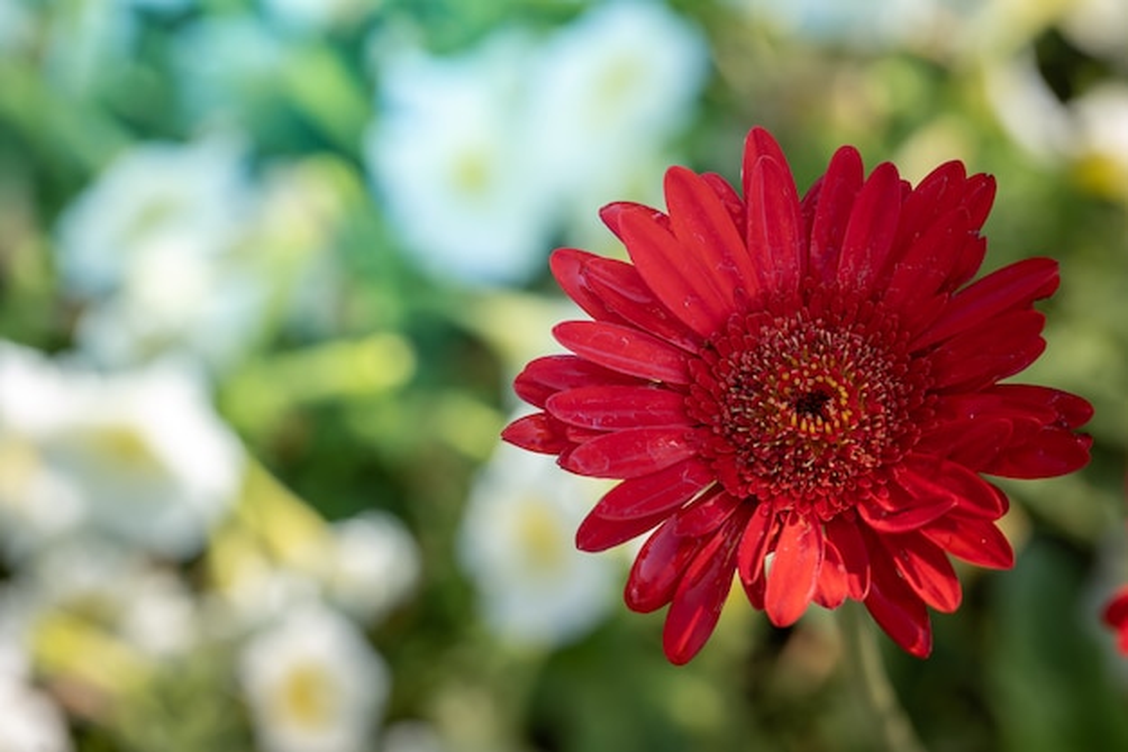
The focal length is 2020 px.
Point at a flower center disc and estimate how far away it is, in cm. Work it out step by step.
Position in the image: (806, 406)
Opposite edges: (700, 422), (925, 390)
Apparent size = √((925 - 700)² + (422 - 390)²) = 227 px
Real size ≈ 3.6 cm
Depth = focal length · real size / apparent size = 2020 · 3.6 / 227 = 32.0 cm
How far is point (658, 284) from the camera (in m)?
0.308
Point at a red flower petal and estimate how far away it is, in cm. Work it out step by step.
Position in the image: (993, 298)
Opposite edges: (914, 341), (1056, 264)
Apparent size = √((1056 - 914)² + (341 - 264)²) = 162 px
Real size ≈ 2.4 cm
Depth = focal length · real size / apparent size = 2020 · 2.4 / 162 = 29.9 cm
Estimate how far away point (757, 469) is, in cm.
31.3
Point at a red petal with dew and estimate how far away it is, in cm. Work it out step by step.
Position in the image: (701, 597)
Opposite edges: (673, 662), (736, 520)
Apparent size = √((736 - 673)² + (662 - 520)²) = 155 px
Real size ≈ 2.3 cm
Depth = focal length · real size / apparent size = 2020 · 2.3 / 155 = 30.0 cm
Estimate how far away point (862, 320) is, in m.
0.317
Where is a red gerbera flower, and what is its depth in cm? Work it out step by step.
Position in the image: (800, 394)
Opposite edges: (509, 426), (1082, 399)
Apparent size = √((1082 - 509)² + (426 - 399)²) = 574 px
Real size ≈ 8.7 cm
Depth = focal length · real size / apparent size = 2020 · 8.7 / 574 = 30.6 cm
